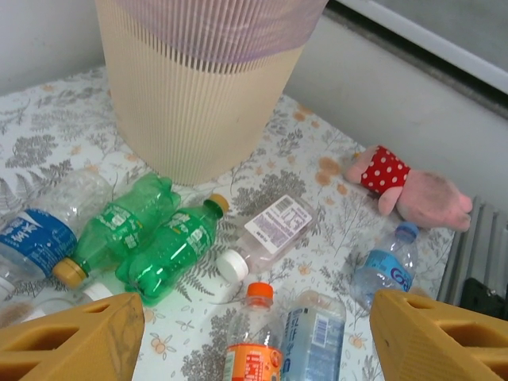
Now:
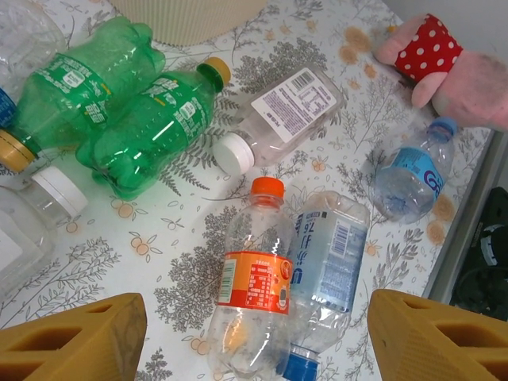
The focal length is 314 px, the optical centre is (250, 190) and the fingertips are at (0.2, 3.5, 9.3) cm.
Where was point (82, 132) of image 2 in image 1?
[120, 256]
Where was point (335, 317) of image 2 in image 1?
out of view
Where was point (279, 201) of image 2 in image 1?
[269, 301]
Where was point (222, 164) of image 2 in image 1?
[224, 274]
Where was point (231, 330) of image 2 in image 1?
out of view
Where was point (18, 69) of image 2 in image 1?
[82, 215]
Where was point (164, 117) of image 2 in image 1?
[179, 242]
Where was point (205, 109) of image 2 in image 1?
[209, 232]
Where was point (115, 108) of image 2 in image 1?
[144, 236]
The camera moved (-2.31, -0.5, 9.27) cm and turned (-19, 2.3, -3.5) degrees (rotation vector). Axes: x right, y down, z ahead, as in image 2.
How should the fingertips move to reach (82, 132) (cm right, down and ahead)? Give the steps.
Same point in image 1: (120, 256)
Lens distortion: small
Without the rotation = (120, 256) rotated by (19, -2.3, 3.5) degrees = (106, 142)
Disparity in x = 106 - 82 = 24 px
Pixels from centre = 106 - 250 = -144 px
Depth = (focal length · move right - pixels from centre · move ahead) / disparity = (314 · (-2.31) - (-144) · 9.27) / 24 = (-725.34 - (-1334.88)) / 24 = 609.54 / 24 = 25.4 cm
Right of the camera ≈ -13.8 cm
Down from the camera ≈ -4.7 cm
Offset = (right, down, depth) - fingertips = (-13.8, -4.7, 25.4) - (0.2, 3.5, 9.3) = (-14.0, -8.2, 16.1) cm
Would the fingertips close on that exact spot? no
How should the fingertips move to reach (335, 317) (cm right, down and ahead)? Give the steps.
Same point in image 1: out of view, so can't triangulate
Depth ≈ 24.8 cm
Right of the camera = (x - centre x) · depth / focal length = (335 - 250) · 24.8 / 314 = 6.7 cm
Down from the camera = (y - centre y) · depth / focal length = (317 - 190) · 24.8 / 314 = 10.0 cm
Offset = (right, down, depth) - fingertips = (6.7, 10.0, 24.8) - (0.2, 3.5, 9.3) = (6.5, 6.5, 15.5) cm
Would the fingertips close on that exact spot? no
